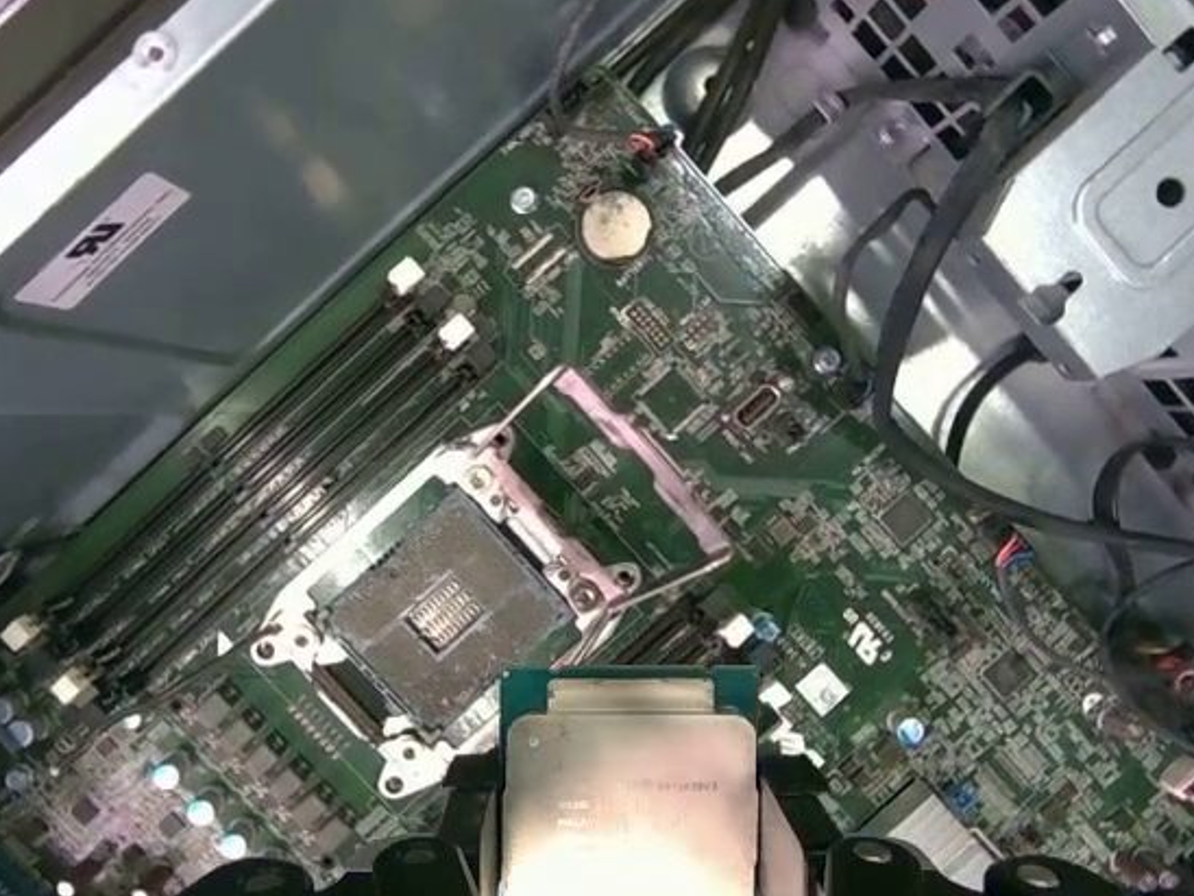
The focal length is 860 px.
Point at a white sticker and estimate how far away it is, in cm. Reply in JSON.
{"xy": [118, 229], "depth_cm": 14.2}
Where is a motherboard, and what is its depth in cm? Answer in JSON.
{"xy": [569, 434], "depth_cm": 25.8}
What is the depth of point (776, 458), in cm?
26.1
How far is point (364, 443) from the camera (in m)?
0.256
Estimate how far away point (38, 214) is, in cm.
10.6
